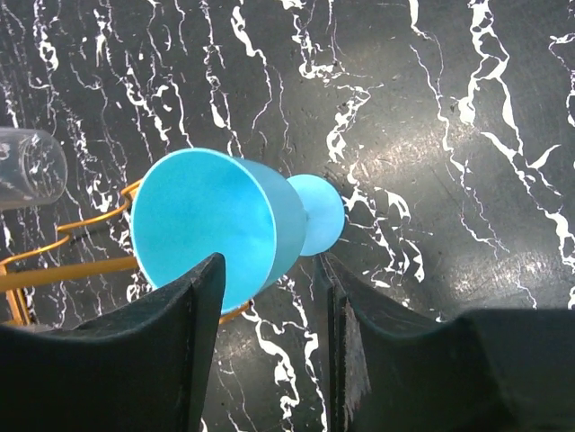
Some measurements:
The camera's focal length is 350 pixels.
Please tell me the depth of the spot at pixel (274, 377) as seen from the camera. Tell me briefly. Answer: Roughly 13.8 inches.
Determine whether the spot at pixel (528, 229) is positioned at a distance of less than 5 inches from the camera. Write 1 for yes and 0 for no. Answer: 0
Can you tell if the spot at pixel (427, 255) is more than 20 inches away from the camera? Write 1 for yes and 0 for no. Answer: 0
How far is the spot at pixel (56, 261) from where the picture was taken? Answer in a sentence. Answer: That's 17.9 inches.
